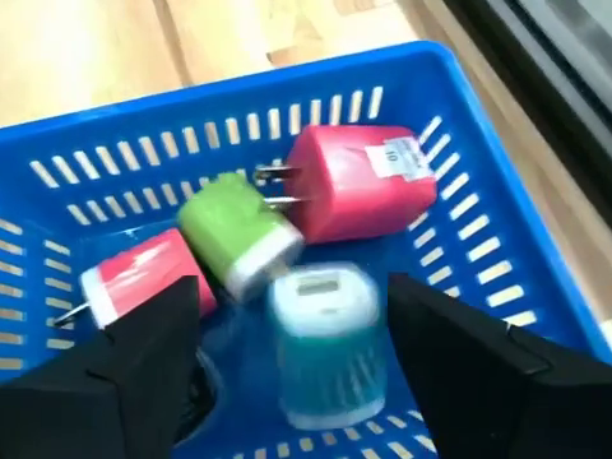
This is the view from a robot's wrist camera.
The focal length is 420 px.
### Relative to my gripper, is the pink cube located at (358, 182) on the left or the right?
The answer is right.

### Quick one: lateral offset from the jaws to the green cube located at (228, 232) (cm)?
2.2 cm left.

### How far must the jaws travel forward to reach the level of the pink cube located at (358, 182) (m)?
0.028 m along the approach axis.

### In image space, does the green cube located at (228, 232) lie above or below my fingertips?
The green cube located at (228, 232) appears above the fingertips in the frame.

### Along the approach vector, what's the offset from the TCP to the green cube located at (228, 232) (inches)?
Estimated 1.2 in.

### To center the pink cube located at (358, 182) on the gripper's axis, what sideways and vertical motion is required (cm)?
It's 1.9 cm right and 2.3 cm up in the gripper's frame.

